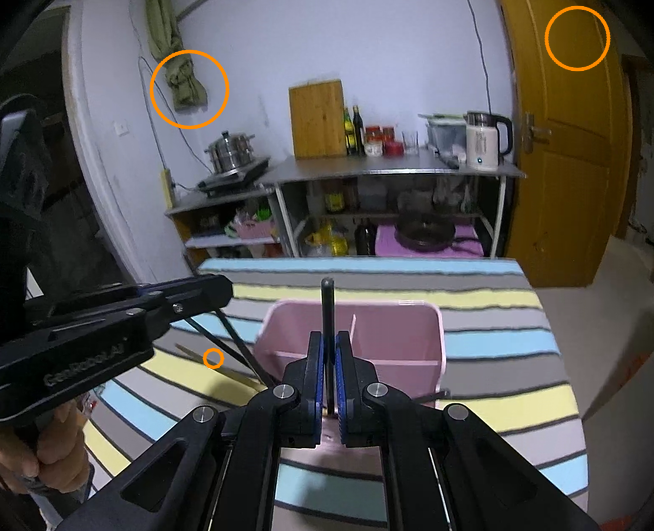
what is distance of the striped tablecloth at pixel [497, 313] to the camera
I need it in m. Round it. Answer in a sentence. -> It's 0.33 m away.
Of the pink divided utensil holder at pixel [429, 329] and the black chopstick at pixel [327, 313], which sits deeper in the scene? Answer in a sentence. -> My answer is the pink divided utensil holder.
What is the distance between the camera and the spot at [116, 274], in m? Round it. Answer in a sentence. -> The camera is 2.20 m from the spot at [116, 274].
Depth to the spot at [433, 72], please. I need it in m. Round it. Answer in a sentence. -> The depth is 0.99 m.
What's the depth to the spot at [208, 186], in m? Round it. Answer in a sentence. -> That's 1.19 m.
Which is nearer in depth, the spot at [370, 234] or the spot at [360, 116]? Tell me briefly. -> Closer: the spot at [360, 116]
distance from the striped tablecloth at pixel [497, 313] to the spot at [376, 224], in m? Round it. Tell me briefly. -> About 1.18 m apart.
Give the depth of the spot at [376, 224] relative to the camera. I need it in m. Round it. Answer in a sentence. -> It's about 1.47 m away.
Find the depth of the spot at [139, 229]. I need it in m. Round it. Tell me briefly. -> 1.13 m, roughly.
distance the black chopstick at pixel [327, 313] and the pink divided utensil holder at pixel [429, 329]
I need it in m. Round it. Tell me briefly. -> 0.13 m or so.
